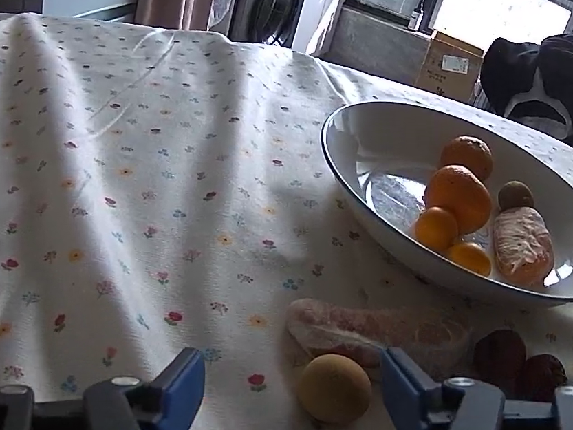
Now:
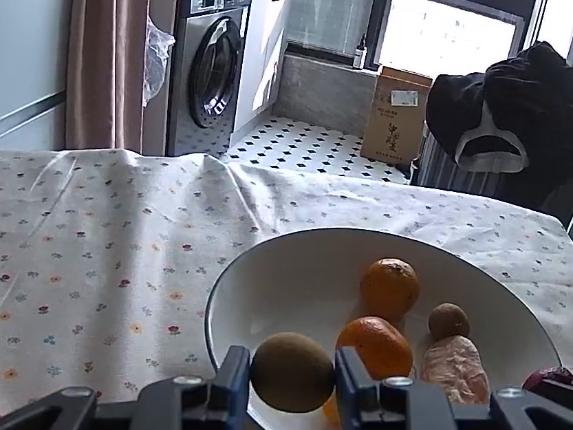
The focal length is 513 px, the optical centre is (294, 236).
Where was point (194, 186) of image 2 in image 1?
[286, 70]
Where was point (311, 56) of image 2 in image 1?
[368, 12]
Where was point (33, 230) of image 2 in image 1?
[140, 77]
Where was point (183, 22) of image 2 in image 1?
out of view
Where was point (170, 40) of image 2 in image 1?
out of view
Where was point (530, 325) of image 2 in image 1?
out of view
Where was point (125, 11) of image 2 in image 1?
out of view
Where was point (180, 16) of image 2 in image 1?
out of view
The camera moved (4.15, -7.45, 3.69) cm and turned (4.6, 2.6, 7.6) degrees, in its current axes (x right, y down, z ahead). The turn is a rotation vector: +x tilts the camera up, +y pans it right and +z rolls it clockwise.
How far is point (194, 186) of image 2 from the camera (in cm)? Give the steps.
Match in image 1: (286, 70)
Lens distortion: too large to triangulate
Depth ≈ 45.5 cm
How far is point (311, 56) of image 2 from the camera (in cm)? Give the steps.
Match in image 1: (368, 12)
Lens distortion: too large to triangulate
Depth ≈ 279.8 cm
